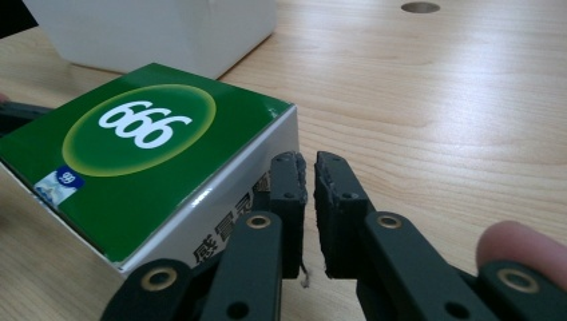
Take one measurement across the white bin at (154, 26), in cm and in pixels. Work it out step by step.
Real span ≈ 23.6 cm
Opposite edges: (50, 39), (264, 39)
Apparent span = 264 - 50 = 214 px
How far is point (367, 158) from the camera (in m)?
0.189
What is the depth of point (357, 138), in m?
0.204
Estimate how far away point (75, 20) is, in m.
0.278
